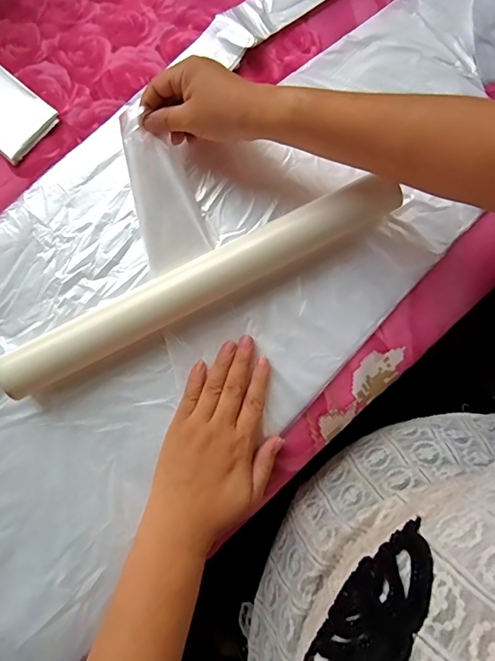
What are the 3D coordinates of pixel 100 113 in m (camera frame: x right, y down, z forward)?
(-0.143, -0.215, 0.373)

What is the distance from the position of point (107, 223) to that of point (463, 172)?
29.0 cm

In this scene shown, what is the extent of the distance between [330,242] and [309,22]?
0.232m

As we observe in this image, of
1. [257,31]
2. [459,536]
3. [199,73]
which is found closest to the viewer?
[459,536]

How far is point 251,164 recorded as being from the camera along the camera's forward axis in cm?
38.1

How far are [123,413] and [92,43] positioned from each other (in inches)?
14.06

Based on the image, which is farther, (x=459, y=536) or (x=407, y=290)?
(x=407, y=290)

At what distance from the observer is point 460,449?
39.2 cm

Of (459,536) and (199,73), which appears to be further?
(199,73)

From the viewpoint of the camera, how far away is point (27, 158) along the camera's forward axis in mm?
368

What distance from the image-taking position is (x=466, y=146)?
257 millimetres

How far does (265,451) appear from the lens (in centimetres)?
36.7

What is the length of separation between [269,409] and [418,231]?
0.207 metres

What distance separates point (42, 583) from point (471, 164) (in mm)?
443

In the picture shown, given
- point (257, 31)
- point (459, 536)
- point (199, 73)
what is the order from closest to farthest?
point (459, 536)
point (199, 73)
point (257, 31)

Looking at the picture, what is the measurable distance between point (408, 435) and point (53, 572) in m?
0.318

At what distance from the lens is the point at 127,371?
0.378m

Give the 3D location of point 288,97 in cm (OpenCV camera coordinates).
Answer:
(3.1, -17.5, 28.8)

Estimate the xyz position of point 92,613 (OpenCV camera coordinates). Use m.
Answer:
(-0.123, 0.213, 0.374)

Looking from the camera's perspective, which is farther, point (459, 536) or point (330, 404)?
point (330, 404)

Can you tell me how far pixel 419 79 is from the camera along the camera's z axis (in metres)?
0.379

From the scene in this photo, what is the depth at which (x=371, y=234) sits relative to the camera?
0.381 m

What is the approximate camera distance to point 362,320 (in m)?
0.380
